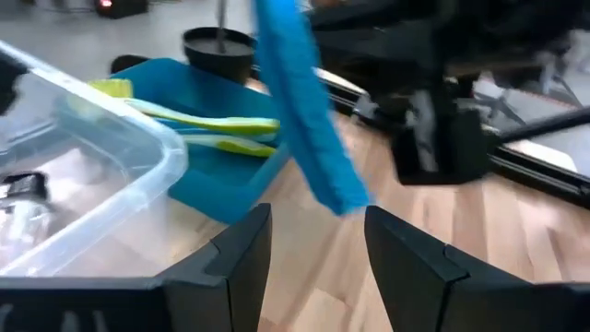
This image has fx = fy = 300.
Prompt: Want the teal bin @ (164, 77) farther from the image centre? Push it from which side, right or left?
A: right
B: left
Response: A

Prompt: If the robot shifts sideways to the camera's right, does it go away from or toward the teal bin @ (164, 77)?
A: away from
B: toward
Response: A

